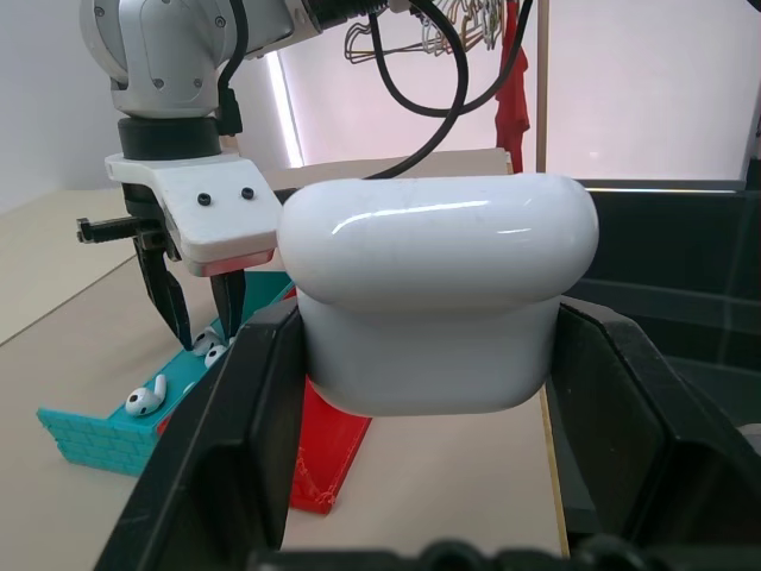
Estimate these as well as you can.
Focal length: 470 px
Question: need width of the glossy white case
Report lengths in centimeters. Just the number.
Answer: 4.7

